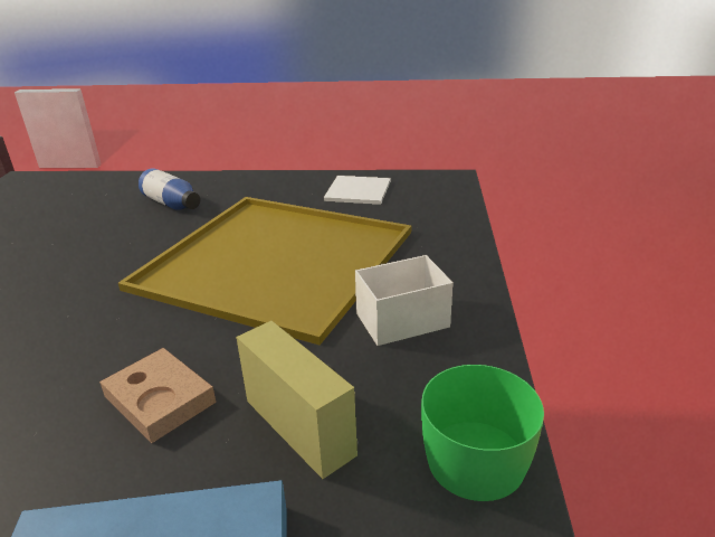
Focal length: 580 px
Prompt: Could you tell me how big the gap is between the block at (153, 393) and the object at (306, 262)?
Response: ~97 millimeters

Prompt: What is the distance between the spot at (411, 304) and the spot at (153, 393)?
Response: ~301 millimeters

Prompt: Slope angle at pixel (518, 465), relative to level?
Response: ~85°

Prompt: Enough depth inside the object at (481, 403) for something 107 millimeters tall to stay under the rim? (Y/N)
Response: N

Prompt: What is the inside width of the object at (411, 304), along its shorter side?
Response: ~69 millimeters

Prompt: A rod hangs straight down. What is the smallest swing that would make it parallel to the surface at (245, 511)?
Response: ~90°

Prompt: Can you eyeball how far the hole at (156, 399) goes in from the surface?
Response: ~6 millimeters

